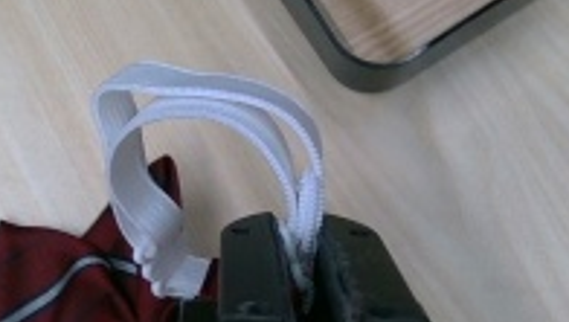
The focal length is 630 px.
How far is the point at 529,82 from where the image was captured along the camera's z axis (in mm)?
249

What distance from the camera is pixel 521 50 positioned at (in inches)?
9.91

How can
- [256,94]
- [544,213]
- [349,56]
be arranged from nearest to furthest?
1. [256,94]
2. [349,56]
3. [544,213]

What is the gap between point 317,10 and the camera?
222 mm

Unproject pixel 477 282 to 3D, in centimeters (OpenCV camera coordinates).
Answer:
(7.0, 4.5, 23.3)

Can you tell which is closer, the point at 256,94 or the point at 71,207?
the point at 256,94

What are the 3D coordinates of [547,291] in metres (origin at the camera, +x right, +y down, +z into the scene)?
(0.094, 0.048, 0.233)

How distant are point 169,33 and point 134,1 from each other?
0.020 meters

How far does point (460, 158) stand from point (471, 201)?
17 millimetres

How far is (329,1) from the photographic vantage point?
24.7 centimetres

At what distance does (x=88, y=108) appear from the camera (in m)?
0.247

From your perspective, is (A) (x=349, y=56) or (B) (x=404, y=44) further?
(B) (x=404, y=44)

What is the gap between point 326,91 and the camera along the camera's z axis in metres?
0.248

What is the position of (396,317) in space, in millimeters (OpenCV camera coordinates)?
(13, 18, 74)

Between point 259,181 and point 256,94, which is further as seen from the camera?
point 259,181

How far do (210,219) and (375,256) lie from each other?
0.501ft

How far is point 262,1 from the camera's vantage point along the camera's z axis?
25.6 centimetres

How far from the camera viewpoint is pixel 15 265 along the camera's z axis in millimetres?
225

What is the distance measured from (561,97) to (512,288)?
7.4 centimetres

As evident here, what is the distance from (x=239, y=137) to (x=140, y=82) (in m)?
0.130

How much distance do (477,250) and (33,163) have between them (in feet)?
0.566

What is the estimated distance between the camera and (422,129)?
245 millimetres

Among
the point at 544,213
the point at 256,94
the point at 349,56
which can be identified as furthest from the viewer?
the point at 544,213
